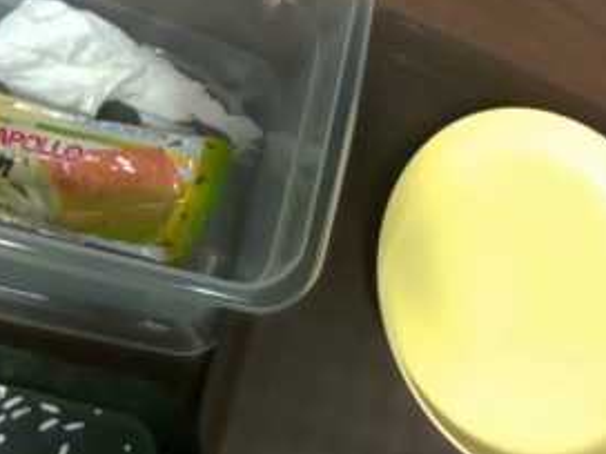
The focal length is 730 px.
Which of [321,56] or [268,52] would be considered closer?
[321,56]

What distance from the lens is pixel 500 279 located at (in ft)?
1.148

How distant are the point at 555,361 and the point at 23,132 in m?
0.259

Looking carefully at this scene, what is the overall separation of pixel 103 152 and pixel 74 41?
4.2cm

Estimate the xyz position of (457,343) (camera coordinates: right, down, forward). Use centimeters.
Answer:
(7.3, 5.5, 33.3)

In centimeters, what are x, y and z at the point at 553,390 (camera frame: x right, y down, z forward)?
(12.2, 8.0, 34.1)

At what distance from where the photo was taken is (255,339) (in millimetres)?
305

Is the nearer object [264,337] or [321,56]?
[321,56]

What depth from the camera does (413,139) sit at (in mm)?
358

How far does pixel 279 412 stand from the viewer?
300mm

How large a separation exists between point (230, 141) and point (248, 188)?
2.1 centimetres

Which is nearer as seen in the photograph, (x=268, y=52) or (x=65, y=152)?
(x=65, y=152)

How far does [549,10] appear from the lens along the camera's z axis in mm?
417

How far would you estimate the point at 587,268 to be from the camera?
1.206 ft

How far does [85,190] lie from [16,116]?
0.036 metres

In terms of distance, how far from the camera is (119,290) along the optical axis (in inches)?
10.50

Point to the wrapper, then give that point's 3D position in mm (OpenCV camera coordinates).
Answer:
(23,159), at (-103, -25, 281)

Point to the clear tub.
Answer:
[304, 94]

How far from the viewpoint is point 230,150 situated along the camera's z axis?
29.4 centimetres
